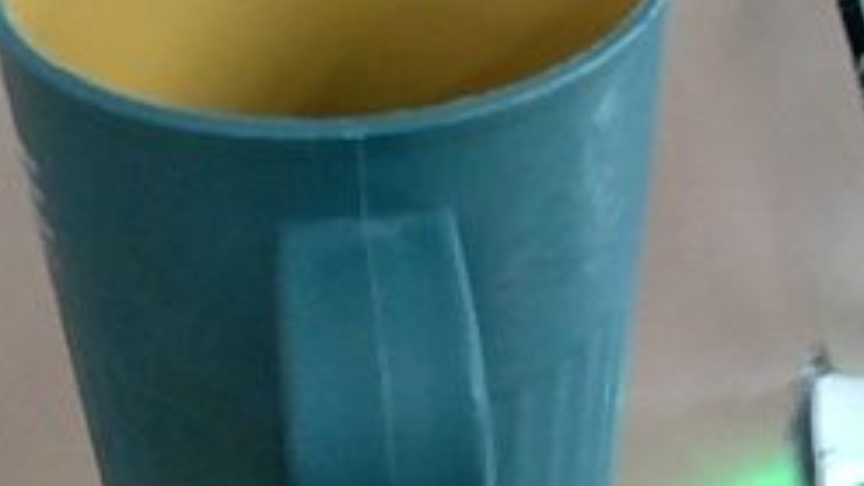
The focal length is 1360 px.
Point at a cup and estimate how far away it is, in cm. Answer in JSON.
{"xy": [327, 50], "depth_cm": 20.6}
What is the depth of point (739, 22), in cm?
134.7
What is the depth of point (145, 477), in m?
0.167
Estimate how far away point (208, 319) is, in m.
0.143
